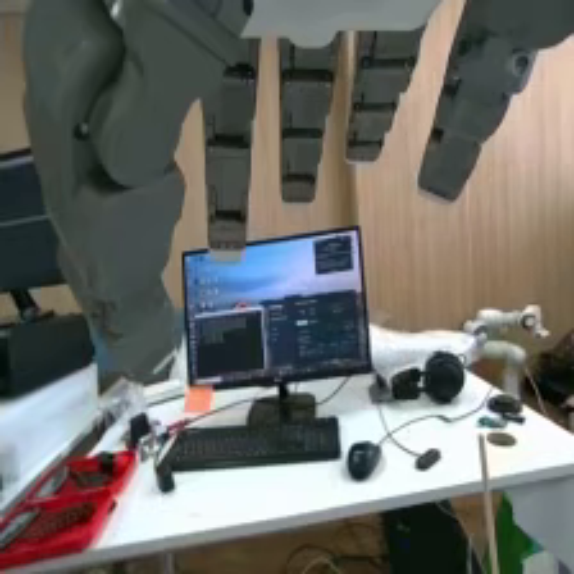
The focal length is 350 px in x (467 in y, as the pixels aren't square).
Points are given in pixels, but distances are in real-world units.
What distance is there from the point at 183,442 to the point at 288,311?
0.393 m

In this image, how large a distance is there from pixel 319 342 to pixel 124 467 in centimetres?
55.3

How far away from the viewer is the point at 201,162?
2639 millimetres

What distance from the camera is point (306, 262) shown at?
1.038 metres

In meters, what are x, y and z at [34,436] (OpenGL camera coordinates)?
(-0.705, -0.314, -0.958)

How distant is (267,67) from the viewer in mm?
2621

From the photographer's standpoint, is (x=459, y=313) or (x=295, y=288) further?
(x=459, y=313)

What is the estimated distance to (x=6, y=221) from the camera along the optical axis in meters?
1.098

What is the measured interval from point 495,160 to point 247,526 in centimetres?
276.5

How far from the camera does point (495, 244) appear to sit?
2.653 m

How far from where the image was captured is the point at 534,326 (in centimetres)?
245.3

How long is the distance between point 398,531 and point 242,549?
95.9cm

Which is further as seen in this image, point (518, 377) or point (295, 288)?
point (518, 377)

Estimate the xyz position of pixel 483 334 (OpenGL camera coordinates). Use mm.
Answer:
(1367, -261, -2483)

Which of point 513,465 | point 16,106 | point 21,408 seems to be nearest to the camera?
point 513,465

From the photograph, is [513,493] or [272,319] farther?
[272,319]

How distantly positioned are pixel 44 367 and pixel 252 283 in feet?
2.141

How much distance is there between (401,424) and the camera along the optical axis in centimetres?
90.8

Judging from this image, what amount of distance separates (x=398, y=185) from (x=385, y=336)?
63.72 inches

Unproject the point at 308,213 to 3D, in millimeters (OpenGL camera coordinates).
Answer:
(137, 414, -2694)

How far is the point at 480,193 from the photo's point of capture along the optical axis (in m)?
2.612

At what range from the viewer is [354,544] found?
1.615 metres

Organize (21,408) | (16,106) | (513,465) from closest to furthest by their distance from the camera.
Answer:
(513,465) < (21,408) < (16,106)
